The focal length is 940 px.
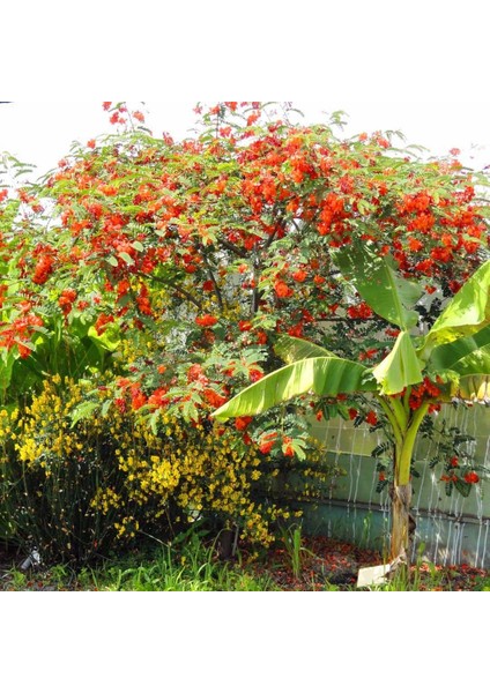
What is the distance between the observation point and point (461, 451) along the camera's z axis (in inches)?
241

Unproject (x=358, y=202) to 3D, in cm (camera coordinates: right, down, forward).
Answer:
(59, -74, 484)

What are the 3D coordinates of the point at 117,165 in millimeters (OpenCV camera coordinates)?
(-769, -1088, 5652)

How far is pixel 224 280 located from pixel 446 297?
56.7 inches

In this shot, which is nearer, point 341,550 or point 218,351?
point 218,351

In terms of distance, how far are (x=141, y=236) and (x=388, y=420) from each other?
1972mm

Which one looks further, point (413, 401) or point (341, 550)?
point (341, 550)

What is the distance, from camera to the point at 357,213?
5.20 m

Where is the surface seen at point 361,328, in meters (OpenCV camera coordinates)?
(0.74, -0.11, 5.98)

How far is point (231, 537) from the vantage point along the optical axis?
6.17 metres

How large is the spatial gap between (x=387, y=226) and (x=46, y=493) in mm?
2689

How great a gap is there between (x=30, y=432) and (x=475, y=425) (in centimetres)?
291

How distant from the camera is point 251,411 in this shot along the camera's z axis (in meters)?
4.87

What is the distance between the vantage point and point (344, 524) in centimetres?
671

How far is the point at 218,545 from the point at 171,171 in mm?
2441

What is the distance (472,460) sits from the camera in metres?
6.16

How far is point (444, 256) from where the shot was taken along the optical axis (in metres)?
5.33

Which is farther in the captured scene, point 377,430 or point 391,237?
point 377,430

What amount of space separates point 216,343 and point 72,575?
1.85m

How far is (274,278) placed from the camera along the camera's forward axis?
5039 millimetres

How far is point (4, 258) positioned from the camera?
5652mm
